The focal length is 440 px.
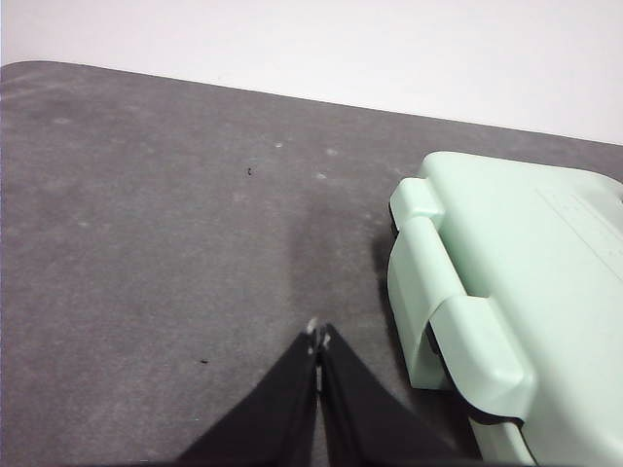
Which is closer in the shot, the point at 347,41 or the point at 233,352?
the point at 233,352

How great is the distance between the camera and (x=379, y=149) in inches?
21.95

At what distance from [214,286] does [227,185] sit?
145 mm

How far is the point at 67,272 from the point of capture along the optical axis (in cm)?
28.8

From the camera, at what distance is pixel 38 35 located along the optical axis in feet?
1.98

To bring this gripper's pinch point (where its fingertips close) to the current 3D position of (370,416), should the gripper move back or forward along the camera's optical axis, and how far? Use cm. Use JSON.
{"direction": "back", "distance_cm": 4.7}

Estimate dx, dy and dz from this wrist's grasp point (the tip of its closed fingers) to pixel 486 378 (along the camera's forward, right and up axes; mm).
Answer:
(54, 66, -28)

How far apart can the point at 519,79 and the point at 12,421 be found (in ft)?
2.40

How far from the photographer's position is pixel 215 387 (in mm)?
236

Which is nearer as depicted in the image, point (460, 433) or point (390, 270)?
point (460, 433)

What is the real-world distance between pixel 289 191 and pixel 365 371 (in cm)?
34.4

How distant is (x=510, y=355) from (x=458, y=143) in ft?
1.60

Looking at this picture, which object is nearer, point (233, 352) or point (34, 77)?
point (233, 352)

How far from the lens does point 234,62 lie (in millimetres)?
643

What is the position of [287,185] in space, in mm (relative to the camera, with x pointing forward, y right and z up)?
(439, -31, 49)

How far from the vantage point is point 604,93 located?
2.310 feet

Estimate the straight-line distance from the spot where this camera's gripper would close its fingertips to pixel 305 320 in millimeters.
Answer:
167

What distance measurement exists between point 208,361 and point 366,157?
1.144ft

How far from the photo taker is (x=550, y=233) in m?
0.26

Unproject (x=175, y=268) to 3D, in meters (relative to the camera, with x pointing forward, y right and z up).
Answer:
(0.309, -0.100, -0.024)

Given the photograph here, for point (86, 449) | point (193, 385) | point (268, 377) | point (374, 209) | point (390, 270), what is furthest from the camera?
point (374, 209)

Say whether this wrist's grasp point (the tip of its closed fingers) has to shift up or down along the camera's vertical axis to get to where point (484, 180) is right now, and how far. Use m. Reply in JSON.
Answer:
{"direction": "up", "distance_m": 0.067}

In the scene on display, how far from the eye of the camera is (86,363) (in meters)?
0.24

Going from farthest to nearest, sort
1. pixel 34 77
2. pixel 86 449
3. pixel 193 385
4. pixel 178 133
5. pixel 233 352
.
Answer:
pixel 34 77 > pixel 178 133 > pixel 233 352 > pixel 193 385 > pixel 86 449

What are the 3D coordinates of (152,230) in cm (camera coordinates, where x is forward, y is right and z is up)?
(34.1, -12.8, 0.3)

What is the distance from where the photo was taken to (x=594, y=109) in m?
0.72

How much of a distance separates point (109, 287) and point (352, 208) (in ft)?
0.73
